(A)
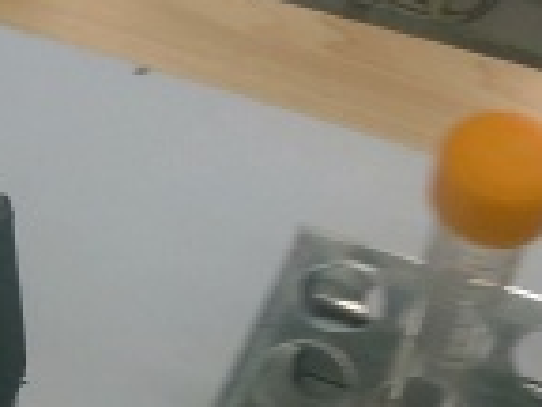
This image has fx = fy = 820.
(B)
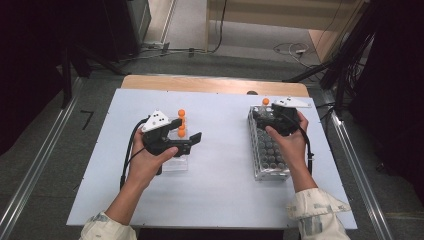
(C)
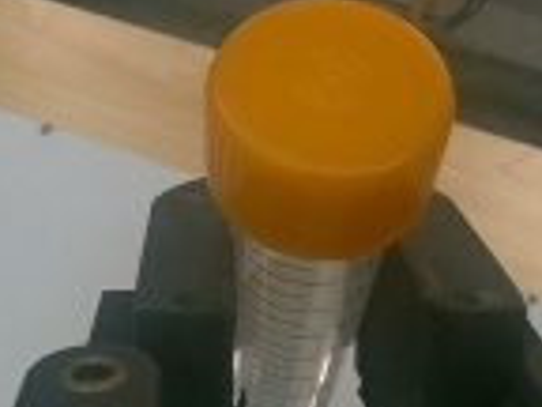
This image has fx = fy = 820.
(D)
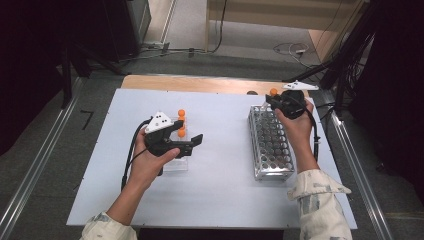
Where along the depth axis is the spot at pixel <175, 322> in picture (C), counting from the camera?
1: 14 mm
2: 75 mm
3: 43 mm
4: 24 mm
2
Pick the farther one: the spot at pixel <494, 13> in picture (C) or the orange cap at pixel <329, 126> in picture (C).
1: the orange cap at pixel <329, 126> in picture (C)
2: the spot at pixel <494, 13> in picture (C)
2
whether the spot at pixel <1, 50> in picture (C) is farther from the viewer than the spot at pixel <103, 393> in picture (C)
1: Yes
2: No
1
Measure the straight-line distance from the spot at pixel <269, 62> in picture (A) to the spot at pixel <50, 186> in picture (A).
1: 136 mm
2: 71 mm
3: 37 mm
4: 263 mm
1
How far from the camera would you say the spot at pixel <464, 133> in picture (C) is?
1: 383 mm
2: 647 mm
1
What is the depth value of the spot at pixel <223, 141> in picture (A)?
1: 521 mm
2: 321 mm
2
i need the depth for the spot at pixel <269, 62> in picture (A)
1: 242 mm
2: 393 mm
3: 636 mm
2
